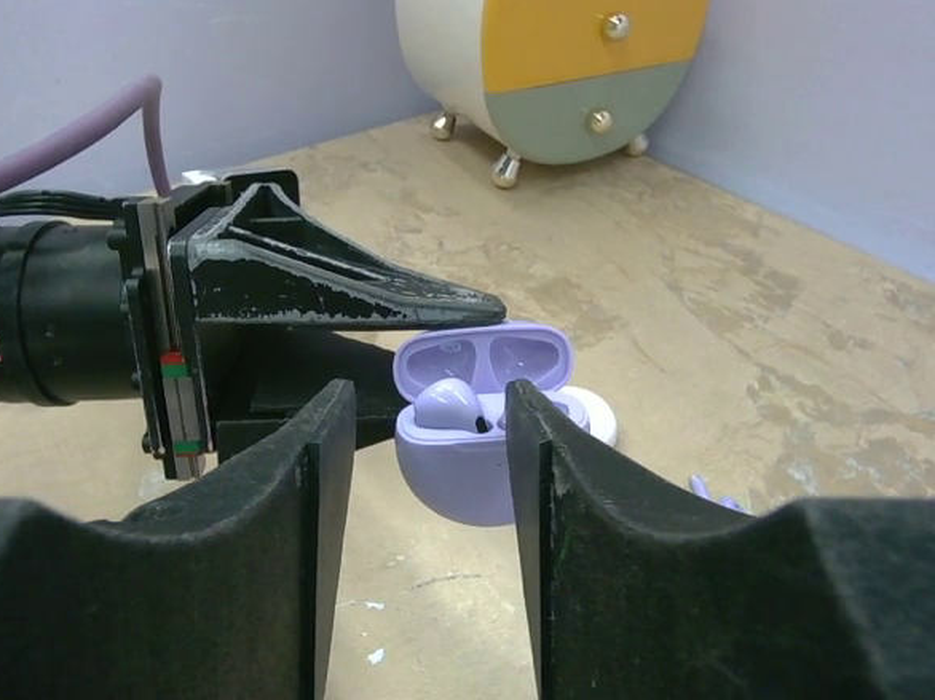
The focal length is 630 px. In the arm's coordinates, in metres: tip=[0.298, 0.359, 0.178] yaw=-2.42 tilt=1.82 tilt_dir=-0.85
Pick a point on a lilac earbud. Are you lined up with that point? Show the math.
Lilac earbud: at (447, 405)
Spot straight below the gripper: (438, 693)
Error right in the image: about 0.004 m
Error up in the image: about 0.003 m
Image right, in the arm's axes = (cos(yaw), sin(yaw)) = (cos(-2.42), sin(-2.42)) = (-0.751, -0.661)
Image up, in the arm's axes = (-sin(yaw), cos(yaw)) = (0.661, -0.751)
Move = error right * image right + error up * image up = 0.004 * (-0.751, -0.661) + 0.003 * (0.661, -0.751) = (-0.001, -0.005) m
Target = tip + move = (0.298, 0.359) + (-0.001, -0.005) = (0.297, 0.354) m
Length of the move = sqrt((-0.001)^2 + (-0.005)^2) = 0.005 m
Lined up (within 0.02 m)? 0.005 < 0.02, so yes
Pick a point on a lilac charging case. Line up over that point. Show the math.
Lilac charging case: at (453, 469)
Spot straight below the gripper: (438, 693)
Error right in the image: about 0.006 m
Error up in the image: about -0.009 m, after correcting for the viewing angle (in raw pixels, the point is above the landing spot)
Image right, in the arm's axes = (cos(yaw), sin(yaw)) = (cos(-2.42), sin(-2.42)) = (-0.751, -0.661)
Image up, in the arm's axes = (-sin(yaw), cos(yaw)) = (0.661, -0.751)
Move = error right * image right + error up * image up = 0.006 * (-0.751, -0.661) + (-0.009) * (0.661, -0.751) = (-0.010, 0.003) m
Target = tip + move = (0.298, 0.359) + (-0.010, 0.003) = (0.288, 0.362) m
Length of the move = sqrt((-0.010)^2 + 0.003^2) = 0.010 m
Lined up before moving (within 0.02 m)? 0.010 < 0.02, so yes
